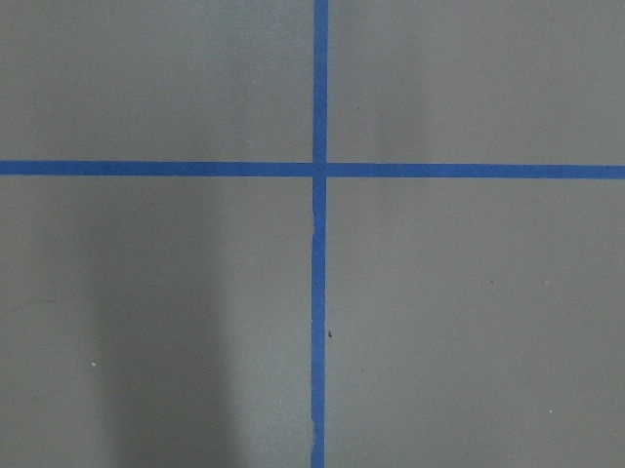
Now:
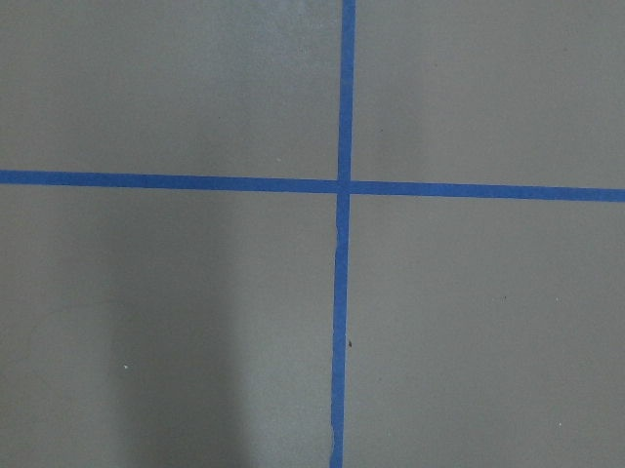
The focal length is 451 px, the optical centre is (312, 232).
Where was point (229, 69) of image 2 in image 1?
[195, 47]
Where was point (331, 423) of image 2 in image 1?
[312, 417]
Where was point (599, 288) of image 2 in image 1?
[592, 271]
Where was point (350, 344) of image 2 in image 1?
[329, 335]
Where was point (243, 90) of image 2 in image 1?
[210, 68]
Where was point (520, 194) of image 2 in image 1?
[508, 173]
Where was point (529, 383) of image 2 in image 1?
[519, 372]
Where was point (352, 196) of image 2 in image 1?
[328, 179]
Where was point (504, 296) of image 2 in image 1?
[491, 282]
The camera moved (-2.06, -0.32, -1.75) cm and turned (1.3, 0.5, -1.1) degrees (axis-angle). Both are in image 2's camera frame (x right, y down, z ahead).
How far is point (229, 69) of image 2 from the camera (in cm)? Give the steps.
Same point in image 1: (195, 47)
Lens distortion: small
Corrected for the turn = (195, 47) rotated by (-1.3, -0.5, 1.1) degrees = (195, 56)
Disparity in x = 195 - 229 = -34 px
Pixels from centre = 195 - 312 = -117 px
Depth = (focal length · move right - pixels from centre · move ahead) / disparity = (451 · (-2.06) - (-117) · (-1.75)) / (-34) = (-929.06 - 204.75) / (-34) = -1133.81 / (-34) = 33.3 cm
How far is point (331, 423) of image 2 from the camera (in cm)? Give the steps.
Same point in image 1: (312, 417)
Lens distortion: small
Corrected for the turn = (312, 417) rotated by (-1.3, -0.5, 1.1) degrees = (304, 429)
Disparity in x = 304 - 331 = -27 px
Pixels from centre = 304 - 312 = -8 px
Depth = (focal length · move right - pixels from centre · move ahead) / disparity = (451 · (-2.06) - (-8) · (-1.75)) / (-27) = (-929.06 - 14) / (-27) = -943.06 / (-27) = 34.9 cm
